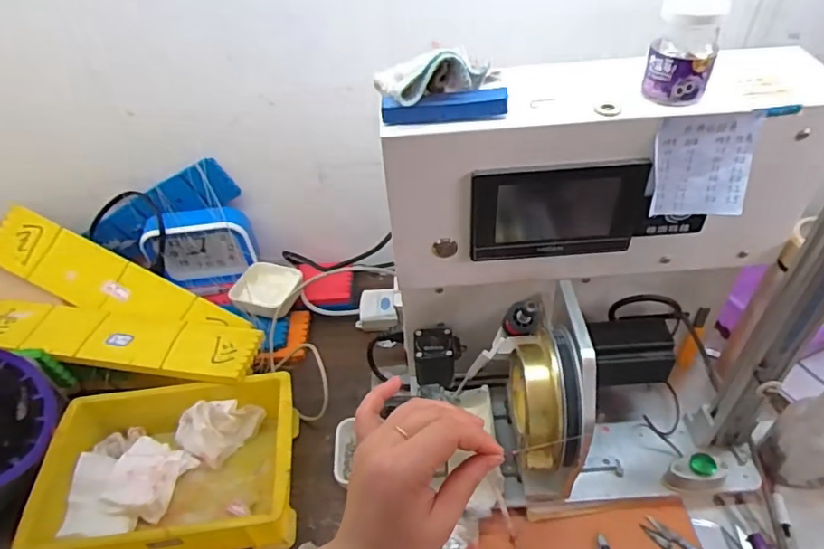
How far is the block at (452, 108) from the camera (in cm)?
39.1
